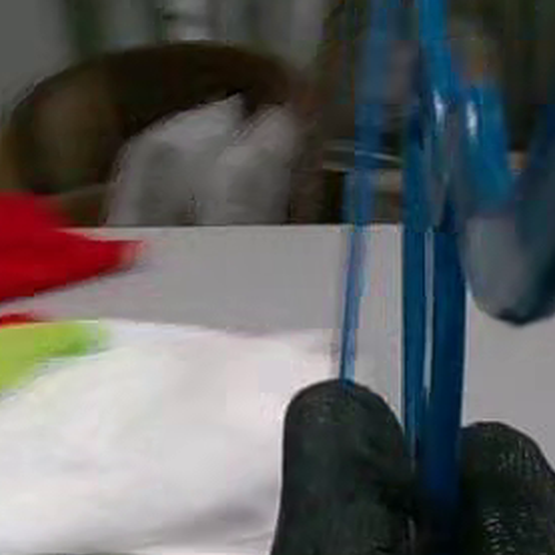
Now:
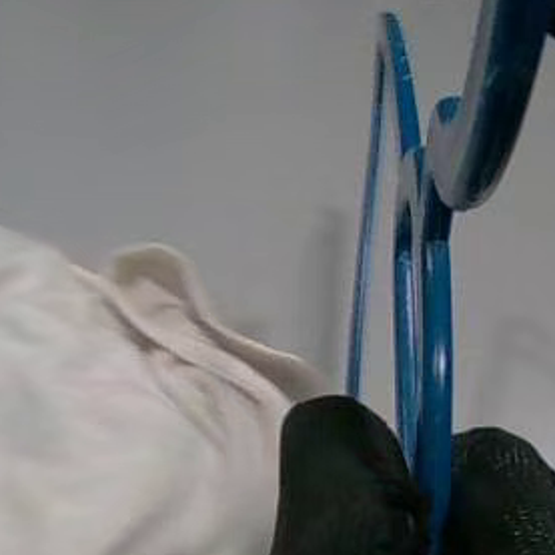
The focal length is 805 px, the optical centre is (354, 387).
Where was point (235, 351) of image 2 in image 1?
out of view
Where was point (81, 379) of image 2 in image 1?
out of view
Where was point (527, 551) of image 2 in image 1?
on the gripper
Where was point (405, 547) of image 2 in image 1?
on the gripper
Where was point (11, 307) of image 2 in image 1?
out of view
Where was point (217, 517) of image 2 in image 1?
out of view
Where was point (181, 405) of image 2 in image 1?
out of view
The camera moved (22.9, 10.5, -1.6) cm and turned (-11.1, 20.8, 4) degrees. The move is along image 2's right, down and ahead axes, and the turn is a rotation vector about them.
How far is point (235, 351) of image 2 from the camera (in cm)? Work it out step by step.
Match in image 1: out of view, so can't triangulate
Depth ≈ 23.2 cm
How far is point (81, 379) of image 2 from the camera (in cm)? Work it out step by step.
Match in image 1: out of view, so can't triangulate
Depth ≈ 20.0 cm
